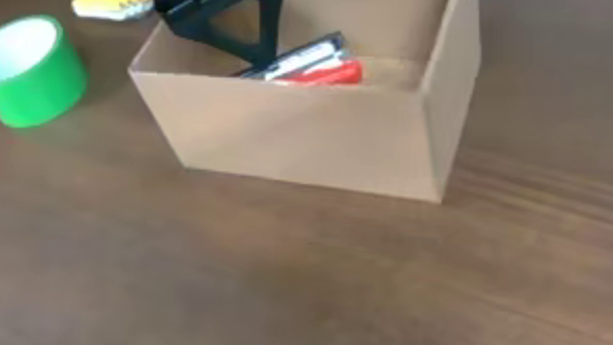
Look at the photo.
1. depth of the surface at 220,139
Somewhere near 17.9 inches.
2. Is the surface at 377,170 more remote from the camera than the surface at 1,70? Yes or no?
No.
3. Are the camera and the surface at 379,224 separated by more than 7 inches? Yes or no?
Yes.
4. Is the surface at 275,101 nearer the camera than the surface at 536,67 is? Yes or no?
Yes.
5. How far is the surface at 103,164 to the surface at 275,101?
Best guess: 7.6 inches.
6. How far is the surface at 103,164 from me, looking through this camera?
Approximately 20.8 inches.
